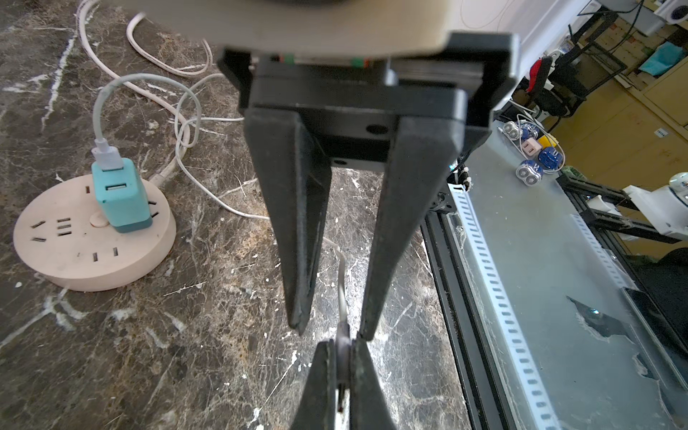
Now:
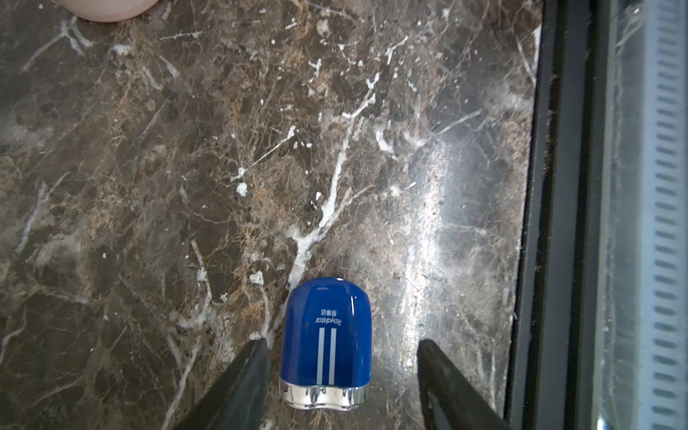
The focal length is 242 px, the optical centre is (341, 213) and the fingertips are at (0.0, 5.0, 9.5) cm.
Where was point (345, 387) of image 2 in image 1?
out of view
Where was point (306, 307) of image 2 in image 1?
out of view
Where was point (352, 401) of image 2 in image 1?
out of view
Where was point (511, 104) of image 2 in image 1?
[425, 293]
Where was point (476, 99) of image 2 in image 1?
[407, 295]
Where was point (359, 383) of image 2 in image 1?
out of view
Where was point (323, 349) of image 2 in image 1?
out of view
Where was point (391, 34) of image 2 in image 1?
[347, 259]
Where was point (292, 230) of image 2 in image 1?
out of view
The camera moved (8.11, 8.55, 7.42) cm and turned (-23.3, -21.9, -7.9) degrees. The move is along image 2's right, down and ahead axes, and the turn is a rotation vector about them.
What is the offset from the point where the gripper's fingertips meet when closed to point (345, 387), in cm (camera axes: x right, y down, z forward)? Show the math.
Match in image 1: out of view, so can't triangulate
Estimated depth ≈ 13.8 cm
Right of the camera ≈ 0.2 cm
Down from the camera ≈ 9.3 cm
From the fingertips = (right, down, depth) - fingertips = (0.2, 9.3, 13.8) - (0.0, 5.0, 9.5) = (0.2, 4.3, 4.3) cm
Would closing now pinch that exact spot? no
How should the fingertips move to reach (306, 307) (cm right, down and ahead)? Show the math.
Match in image 1: out of view, so can't triangulate
Estimated depth ≈ 14.5 cm
Right of the camera ≈ -2.1 cm
Down from the camera ≈ 5.3 cm
From the fingertips = (right, down, depth) - fingertips = (-2.1, 5.3, 14.5) - (0.0, 5.0, 9.5) = (-2.1, 0.3, 5.0) cm
Would closing now pinch that exact spot? no
